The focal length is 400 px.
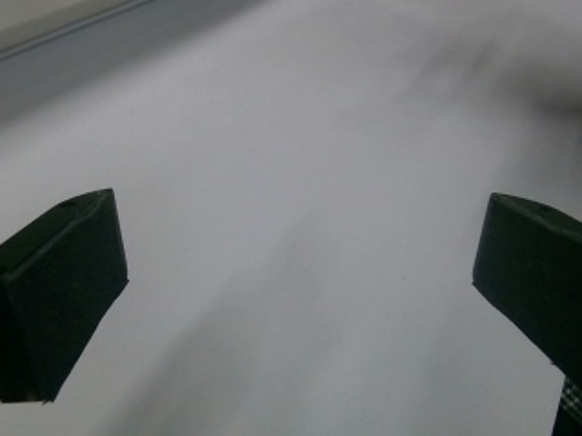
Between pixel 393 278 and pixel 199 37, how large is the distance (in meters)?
0.19

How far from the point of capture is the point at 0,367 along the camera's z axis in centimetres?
5.7

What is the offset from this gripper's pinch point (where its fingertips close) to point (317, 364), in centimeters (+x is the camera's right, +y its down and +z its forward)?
(0.4, 4.6, 2.9)

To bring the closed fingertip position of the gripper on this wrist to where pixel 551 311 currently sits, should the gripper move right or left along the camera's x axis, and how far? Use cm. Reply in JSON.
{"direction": "right", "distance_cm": 4.4}

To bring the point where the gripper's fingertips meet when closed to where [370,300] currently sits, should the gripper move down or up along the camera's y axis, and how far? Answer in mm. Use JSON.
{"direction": "down", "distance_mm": 27}

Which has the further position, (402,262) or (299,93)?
(299,93)

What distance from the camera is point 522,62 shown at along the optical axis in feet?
1.01

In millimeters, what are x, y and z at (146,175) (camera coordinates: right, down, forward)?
(-65, -19, 174)

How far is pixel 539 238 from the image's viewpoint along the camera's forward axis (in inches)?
3.05

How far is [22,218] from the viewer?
14.8 centimetres

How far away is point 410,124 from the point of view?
0.24 metres

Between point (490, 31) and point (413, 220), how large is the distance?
0.23 meters

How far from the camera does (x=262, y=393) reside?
0.432 feet

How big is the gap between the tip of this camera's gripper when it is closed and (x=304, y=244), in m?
0.06

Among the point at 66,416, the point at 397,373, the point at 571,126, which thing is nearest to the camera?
the point at 66,416

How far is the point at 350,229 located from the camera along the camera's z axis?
0.18 meters

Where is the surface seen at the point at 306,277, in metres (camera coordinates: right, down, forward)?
(0.006, 0.024, 0.161)

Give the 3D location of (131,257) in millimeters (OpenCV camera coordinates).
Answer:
(-62, 15, 149)

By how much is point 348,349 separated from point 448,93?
0.19 m

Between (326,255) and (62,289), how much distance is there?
118 mm

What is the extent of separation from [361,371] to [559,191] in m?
0.17

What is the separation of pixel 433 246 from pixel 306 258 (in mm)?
63

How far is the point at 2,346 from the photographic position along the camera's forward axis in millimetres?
56

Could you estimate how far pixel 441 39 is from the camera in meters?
0.31

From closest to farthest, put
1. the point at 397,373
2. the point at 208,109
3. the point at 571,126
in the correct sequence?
the point at 397,373 → the point at 208,109 → the point at 571,126

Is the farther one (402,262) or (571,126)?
(571,126)

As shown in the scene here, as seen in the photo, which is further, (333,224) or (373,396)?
(333,224)
